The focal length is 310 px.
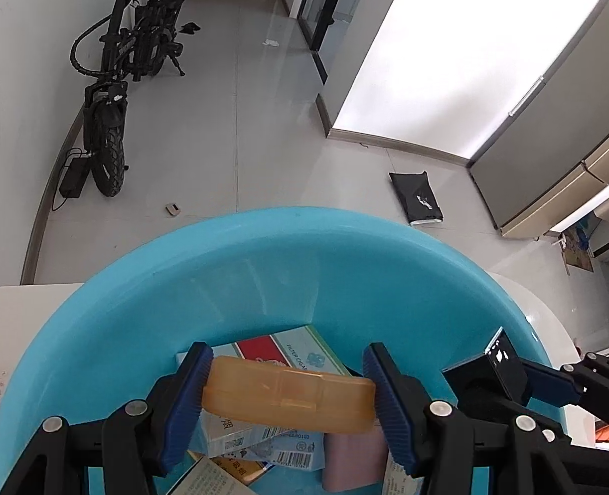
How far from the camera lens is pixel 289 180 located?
126.3cm

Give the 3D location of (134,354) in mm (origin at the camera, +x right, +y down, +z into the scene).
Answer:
(-75, 46, 114)

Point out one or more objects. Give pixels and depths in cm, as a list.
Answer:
- blue basin (239, 281): 13.6 cm
- pink block (354, 460): 16.3 cm
- orange translucent case (289, 398): 8.5 cm
- red-and-green cigarette carton (289, 353): 16.4 cm

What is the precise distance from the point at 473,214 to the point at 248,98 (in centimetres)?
137.3

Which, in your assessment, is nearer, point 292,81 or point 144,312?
point 144,312

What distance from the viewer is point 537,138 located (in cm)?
118.1

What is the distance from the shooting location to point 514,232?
1491 millimetres

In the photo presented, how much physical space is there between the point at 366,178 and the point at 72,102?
145.1cm

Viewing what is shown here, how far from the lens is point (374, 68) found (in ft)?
3.678

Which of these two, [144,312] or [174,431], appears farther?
[144,312]

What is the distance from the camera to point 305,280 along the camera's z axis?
0.501 ft

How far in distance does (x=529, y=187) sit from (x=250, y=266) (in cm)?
171.2

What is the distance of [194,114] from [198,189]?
1.571 feet

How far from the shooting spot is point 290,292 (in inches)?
6.13

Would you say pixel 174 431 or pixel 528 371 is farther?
pixel 528 371

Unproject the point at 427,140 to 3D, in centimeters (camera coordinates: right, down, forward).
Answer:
(69.3, -60.6, 155.6)

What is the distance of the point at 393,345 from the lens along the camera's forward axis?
190 mm

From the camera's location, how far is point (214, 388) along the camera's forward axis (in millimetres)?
85
